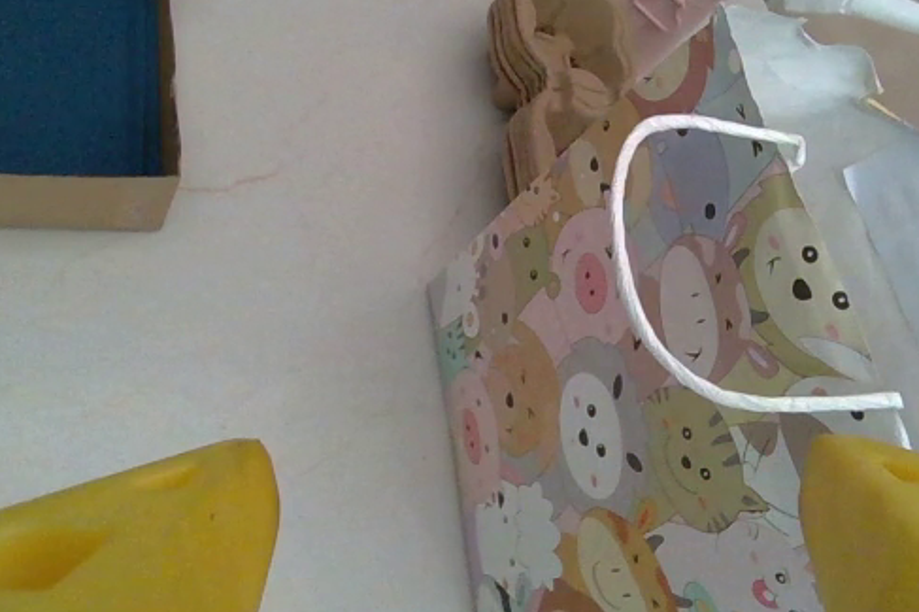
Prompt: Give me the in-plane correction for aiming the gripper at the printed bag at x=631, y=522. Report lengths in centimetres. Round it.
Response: Right: 4 cm, down: 16 cm

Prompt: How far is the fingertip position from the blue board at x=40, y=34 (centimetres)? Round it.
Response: 42 cm

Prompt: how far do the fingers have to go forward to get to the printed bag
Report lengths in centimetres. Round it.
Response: 13 cm

